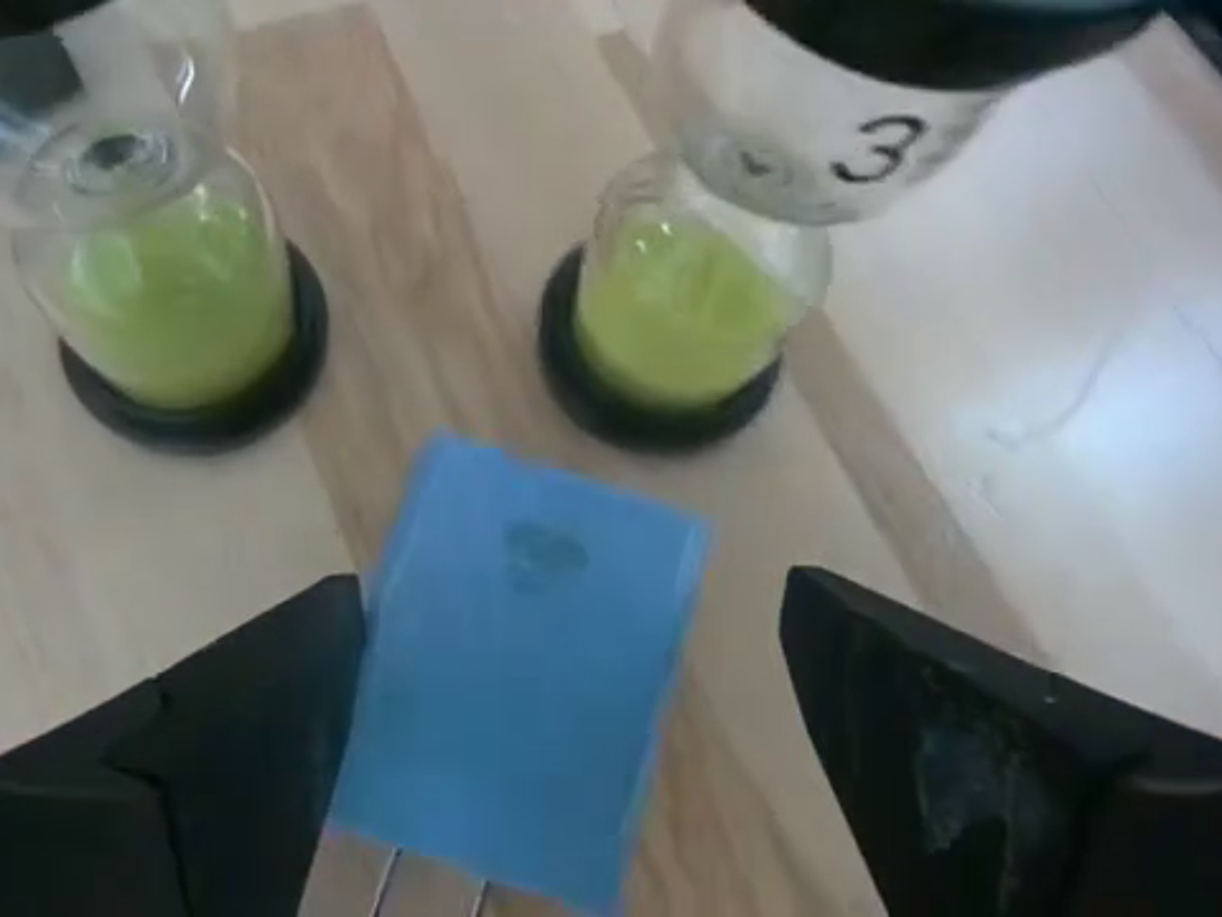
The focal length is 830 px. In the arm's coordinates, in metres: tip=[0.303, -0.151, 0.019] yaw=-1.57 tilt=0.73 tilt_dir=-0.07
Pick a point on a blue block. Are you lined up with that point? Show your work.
Blue block: at (515, 648)
Going straight down, the gripper lands at: (557, 647)
Offset right in the picture: about -0.008 m
Offset up in the picture: about -0.003 m
Picture right, in the arm's axes = (cos(yaw), sin(yaw)) = (cos(-1.57), sin(-1.57)) = (0.001, -1.000)
Picture up, in the arm's axes = (-sin(yaw), cos(yaw)) = (1.000, 0.001)
Move = offset right * picture right + offset up * picture up = -0.008 * (0.001, -1.000) + (-0.003) * (1.000, 0.001) = (-0.003, 0.008) m
Goal = tip + move = (0.303, -0.151) + (-0.003, 0.008) = (0.300, -0.143) m
Length of the move = sqrt((-0.003)^2 + 0.008^2) = 0.009 m
Lined up (within 0.02 m)? 0.009 < 0.02, so yes
